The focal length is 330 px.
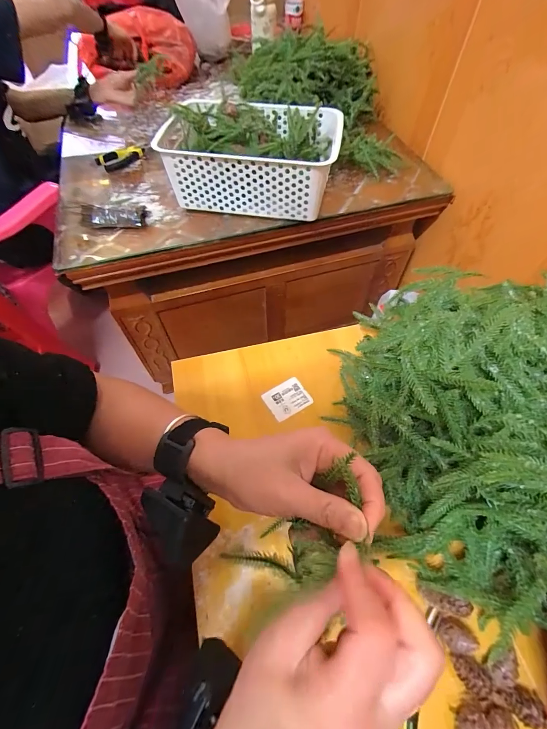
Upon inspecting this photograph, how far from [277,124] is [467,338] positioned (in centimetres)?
60.5

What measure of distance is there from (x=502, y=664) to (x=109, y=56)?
156.7cm

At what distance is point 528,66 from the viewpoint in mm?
513

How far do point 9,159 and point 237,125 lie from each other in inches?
25.70

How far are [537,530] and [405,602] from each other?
0.608ft

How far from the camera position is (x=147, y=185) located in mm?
694

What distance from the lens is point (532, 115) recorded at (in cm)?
53.2

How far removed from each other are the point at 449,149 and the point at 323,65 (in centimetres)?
37.9

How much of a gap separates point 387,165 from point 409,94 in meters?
0.288

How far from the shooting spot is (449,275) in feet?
1.446

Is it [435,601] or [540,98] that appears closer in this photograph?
[435,601]

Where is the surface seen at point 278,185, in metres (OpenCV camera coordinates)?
(0.008, -0.309, 0.562)

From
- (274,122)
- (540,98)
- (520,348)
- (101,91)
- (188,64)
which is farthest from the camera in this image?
(188,64)

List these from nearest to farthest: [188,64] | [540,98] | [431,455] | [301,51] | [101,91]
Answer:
[431,455], [540,98], [301,51], [101,91], [188,64]

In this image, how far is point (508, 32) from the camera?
524 mm

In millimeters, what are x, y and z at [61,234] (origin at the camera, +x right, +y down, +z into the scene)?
(-399, -245, 616)

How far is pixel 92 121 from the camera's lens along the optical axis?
89.1 cm

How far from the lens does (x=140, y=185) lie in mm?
696

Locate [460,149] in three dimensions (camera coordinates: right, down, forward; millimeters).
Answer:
(375, -433, 657)

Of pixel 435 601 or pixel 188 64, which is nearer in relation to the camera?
pixel 435 601

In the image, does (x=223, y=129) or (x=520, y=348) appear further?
(x=223, y=129)

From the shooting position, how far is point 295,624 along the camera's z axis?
17.0 centimetres

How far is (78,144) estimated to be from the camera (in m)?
0.918
